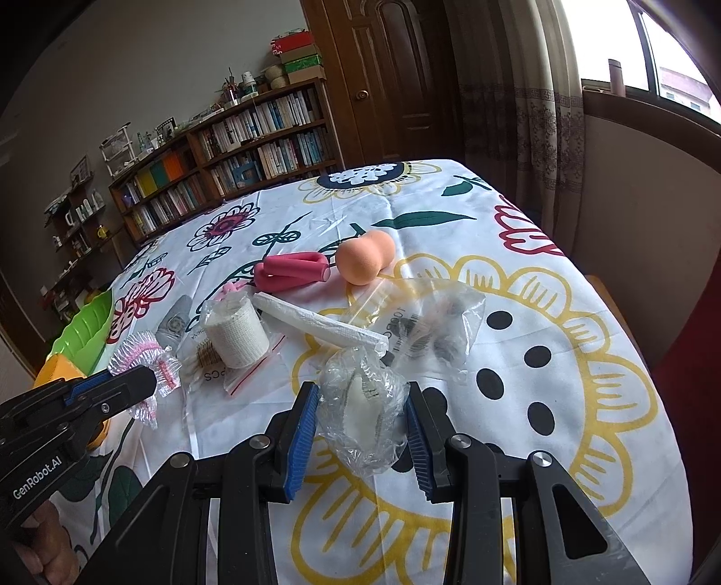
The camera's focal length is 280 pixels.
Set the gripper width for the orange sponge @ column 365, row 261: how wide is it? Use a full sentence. The real width of the orange sponge @ column 365, row 261 is roughly 3 cm.
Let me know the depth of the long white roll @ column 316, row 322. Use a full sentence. The distance between the lens and the long white roll @ column 316, row 322 is 19 cm.
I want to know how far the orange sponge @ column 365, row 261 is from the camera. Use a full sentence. In camera coordinates, the orange sponge @ column 365, row 261 has a depth of 21 cm.
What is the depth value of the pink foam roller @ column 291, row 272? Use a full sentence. The z-distance from the camera to the pink foam roller @ column 291, row 272 is 23 cm.
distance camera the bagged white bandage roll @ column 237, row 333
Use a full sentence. From the lens, the bagged white bandage roll @ column 237, row 333 is about 16 cm away.
